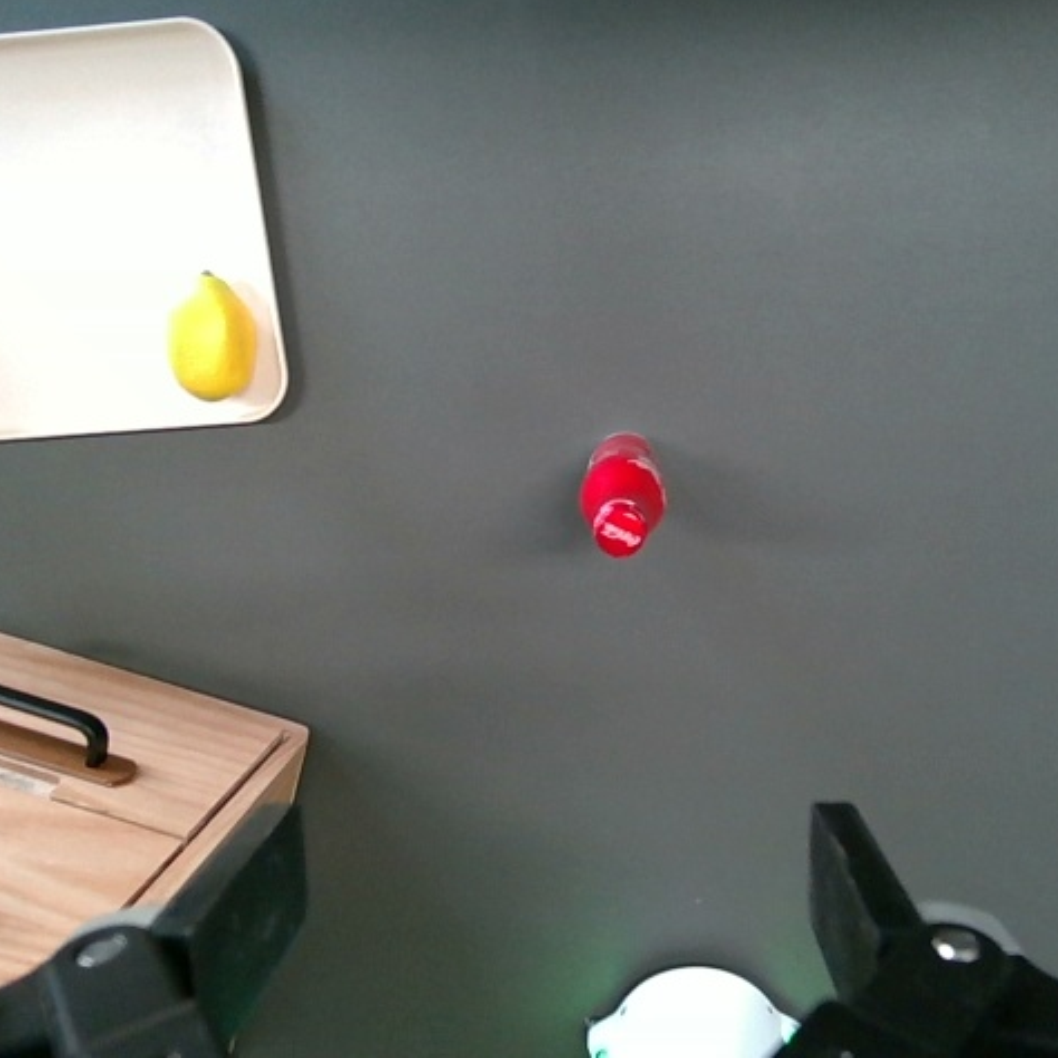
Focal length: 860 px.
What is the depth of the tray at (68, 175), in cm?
57.3
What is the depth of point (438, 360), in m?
0.610
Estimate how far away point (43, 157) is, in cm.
58.4
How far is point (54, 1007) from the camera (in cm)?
8.9
